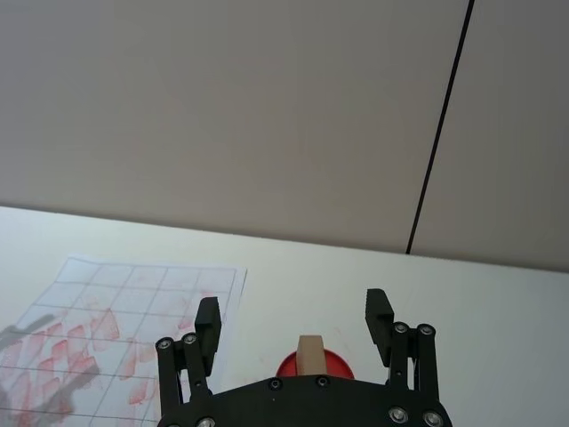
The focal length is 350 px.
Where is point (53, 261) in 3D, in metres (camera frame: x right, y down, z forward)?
(-0.270, 0.057, 0.409)

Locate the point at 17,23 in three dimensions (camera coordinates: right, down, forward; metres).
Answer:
(-0.267, -0.190, 0.348)

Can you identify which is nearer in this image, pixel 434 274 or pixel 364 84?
pixel 364 84

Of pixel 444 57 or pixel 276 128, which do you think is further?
pixel 276 128

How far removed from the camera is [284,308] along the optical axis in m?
0.360

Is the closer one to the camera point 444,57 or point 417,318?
point 444,57

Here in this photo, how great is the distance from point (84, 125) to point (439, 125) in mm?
386

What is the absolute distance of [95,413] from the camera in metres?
0.281

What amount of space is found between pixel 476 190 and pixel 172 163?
1.087 feet

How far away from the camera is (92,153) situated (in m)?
0.426

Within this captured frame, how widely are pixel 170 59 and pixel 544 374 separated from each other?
446mm

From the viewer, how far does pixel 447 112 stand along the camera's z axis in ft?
1.026

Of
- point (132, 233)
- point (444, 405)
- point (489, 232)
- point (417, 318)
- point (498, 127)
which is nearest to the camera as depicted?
point (444, 405)

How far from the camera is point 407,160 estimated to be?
347mm

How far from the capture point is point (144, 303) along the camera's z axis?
368 millimetres

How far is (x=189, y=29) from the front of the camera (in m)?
0.317

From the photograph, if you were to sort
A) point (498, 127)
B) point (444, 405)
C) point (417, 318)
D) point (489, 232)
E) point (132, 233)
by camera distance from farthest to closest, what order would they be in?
point (132, 233) → point (489, 232) → point (417, 318) → point (498, 127) → point (444, 405)

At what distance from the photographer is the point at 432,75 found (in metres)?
0.297

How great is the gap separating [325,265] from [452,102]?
208 mm

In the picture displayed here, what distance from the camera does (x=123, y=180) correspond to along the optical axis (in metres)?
0.440

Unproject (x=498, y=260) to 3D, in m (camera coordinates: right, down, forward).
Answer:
(0.243, 0.053, 0.393)

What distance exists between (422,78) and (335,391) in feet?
0.915

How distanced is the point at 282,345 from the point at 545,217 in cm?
29.3
